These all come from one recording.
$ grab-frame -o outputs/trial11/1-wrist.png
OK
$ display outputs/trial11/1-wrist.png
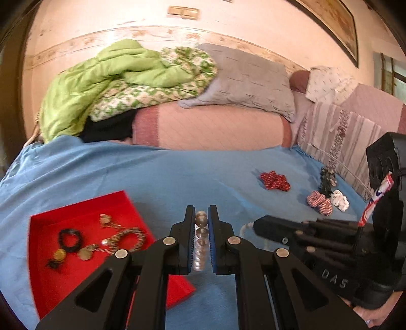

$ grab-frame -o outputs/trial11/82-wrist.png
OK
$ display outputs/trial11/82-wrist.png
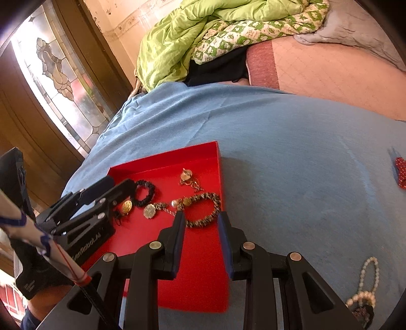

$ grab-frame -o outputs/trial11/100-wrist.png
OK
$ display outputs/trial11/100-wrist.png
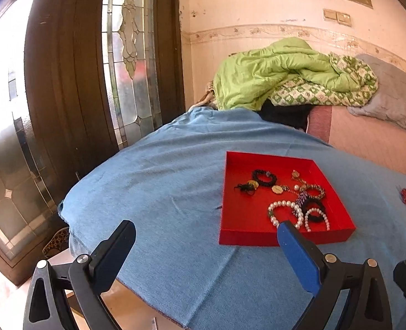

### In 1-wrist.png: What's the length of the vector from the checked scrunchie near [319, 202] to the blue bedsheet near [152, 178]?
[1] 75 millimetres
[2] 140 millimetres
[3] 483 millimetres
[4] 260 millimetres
3

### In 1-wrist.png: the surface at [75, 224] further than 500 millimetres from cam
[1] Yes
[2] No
2

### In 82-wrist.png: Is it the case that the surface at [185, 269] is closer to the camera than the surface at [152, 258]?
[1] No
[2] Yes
1

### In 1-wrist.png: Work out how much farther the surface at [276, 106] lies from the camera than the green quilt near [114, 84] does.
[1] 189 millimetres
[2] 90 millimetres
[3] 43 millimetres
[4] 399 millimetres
1

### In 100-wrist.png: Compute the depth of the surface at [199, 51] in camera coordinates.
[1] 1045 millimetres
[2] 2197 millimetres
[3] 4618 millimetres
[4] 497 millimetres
1

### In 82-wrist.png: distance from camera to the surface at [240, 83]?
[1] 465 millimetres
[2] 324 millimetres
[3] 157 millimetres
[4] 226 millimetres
1

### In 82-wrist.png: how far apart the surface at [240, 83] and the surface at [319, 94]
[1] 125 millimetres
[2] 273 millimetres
2

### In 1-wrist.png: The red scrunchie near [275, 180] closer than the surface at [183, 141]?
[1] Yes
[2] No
1

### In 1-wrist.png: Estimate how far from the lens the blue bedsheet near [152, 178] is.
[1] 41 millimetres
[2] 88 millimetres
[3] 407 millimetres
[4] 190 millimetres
3

